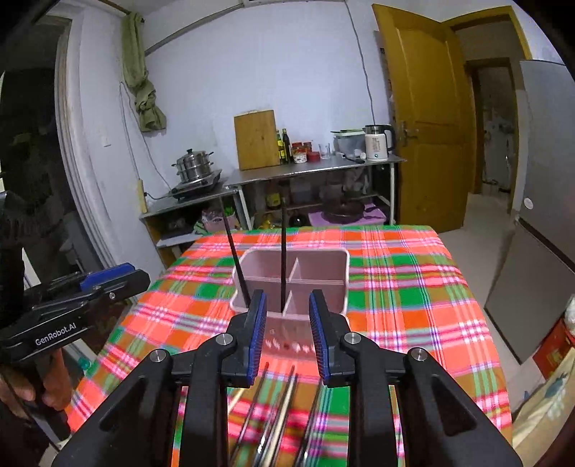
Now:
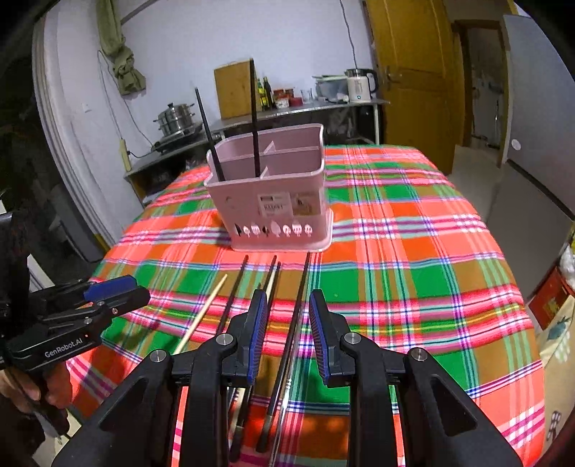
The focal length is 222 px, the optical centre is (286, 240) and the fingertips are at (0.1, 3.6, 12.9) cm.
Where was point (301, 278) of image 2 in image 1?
[315, 392]
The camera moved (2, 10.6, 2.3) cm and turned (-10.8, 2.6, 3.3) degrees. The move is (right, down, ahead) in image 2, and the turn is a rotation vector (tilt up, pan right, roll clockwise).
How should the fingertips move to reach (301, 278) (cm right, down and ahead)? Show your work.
In image 1: (315, 392)
Lens distortion: too large to triangulate
Depth ≈ 25.9 cm
Right of the camera = (x - centre x) * depth / focal length = (301 - 286) * 25.9 / 222 = 1.8 cm
Down from the camera = (y - centre y) * depth / focal length = (278 - 240) * 25.9 / 222 = 4.4 cm
Offset = (right, down, depth) - fingertips = (1.8, 4.4, 25.9) - (0.1, 3.6, 12.9) = (1.7, 0.8, 13.0) cm
Between the fingers? no
